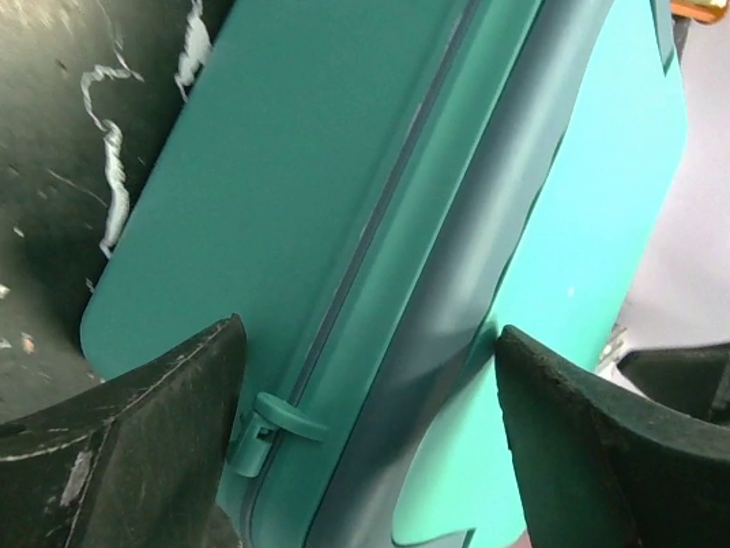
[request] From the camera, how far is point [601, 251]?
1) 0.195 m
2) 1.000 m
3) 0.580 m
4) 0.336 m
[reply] 1) 0.195 m
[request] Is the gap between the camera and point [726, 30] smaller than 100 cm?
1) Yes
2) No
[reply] 1) Yes
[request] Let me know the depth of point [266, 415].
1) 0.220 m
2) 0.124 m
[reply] 2) 0.124 m
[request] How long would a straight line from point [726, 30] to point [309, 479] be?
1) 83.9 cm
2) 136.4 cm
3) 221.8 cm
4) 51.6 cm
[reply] 1) 83.9 cm
